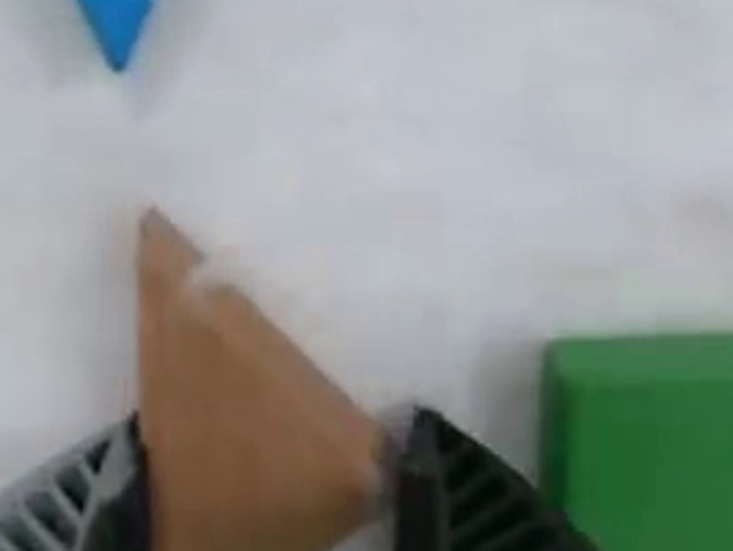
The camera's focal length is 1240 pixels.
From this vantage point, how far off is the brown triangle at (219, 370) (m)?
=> 0.111 m or so.
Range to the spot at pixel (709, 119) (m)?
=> The spot at pixel (709, 119) sits about 0.111 m away.
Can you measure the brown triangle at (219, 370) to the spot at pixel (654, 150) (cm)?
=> Around 4.3 cm, point to point.
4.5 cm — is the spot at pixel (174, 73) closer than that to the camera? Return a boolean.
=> False
